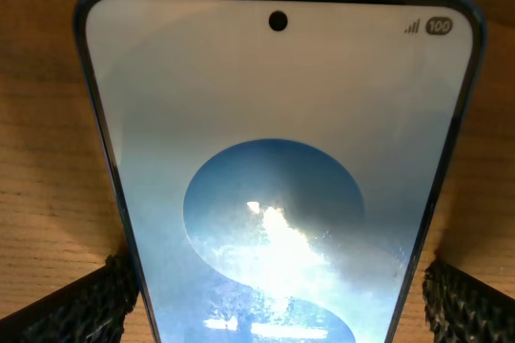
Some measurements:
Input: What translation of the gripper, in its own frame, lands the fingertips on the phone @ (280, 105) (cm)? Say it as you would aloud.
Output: zero centimetres right; six centimetres up; one centimetre back
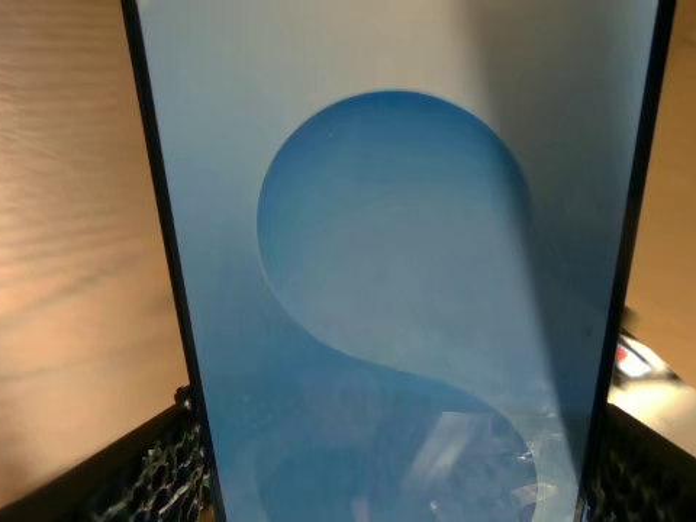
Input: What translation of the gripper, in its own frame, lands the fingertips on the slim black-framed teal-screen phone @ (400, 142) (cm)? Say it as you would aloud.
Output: zero centimetres right; six centimetres up; zero centimetres forward
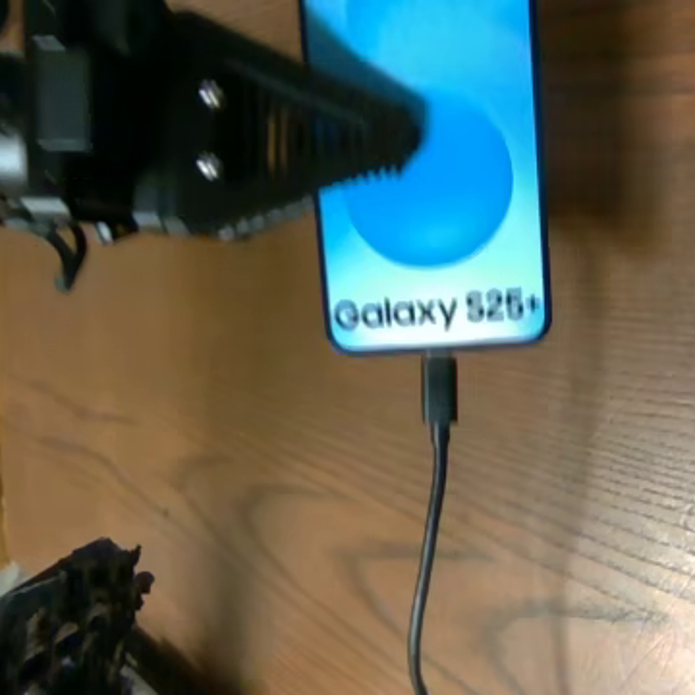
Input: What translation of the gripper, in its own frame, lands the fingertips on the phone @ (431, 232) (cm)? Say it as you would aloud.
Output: zero centimetres right; two centimetres up; thirteen centimetres forward
